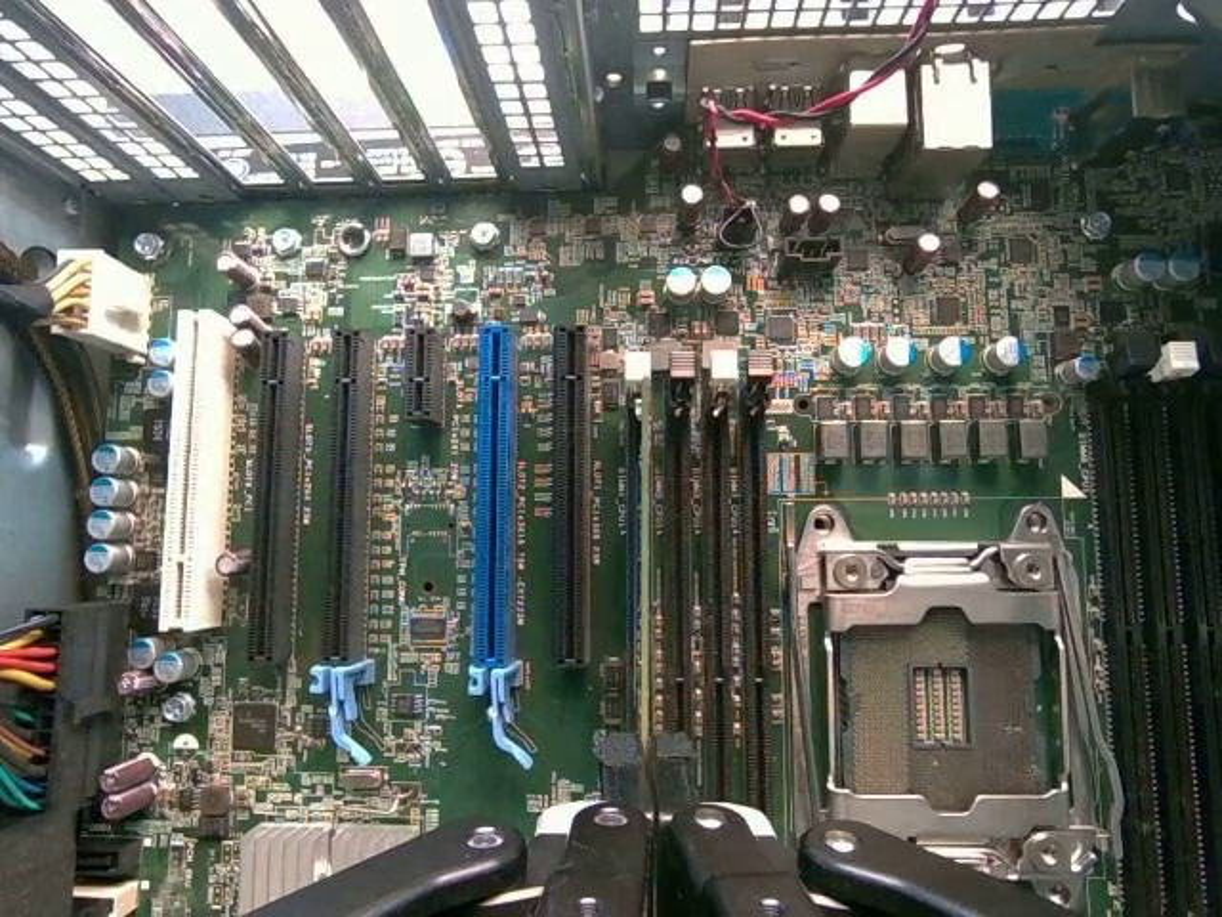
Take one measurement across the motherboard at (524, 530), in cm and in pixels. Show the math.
Real size ≈ 27.5 cm
Edge pixels: (109, 531), (1126, 529)
Size in pixels = sqrt((1126 - 109)^2 + (531 - 529)^2) = 1017 px
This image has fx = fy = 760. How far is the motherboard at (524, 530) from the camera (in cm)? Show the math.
Depth = focal length * real size / size in pixels = 760 * 27.5 / 1017 = 20.6 cm
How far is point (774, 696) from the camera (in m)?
0.196
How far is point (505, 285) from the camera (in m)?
0.214
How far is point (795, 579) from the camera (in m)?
0.199
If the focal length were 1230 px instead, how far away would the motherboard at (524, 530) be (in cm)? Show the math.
Depth = focal length * real size / size in pixels = 1230 * 27.5 / 1017 = 33.3 cm
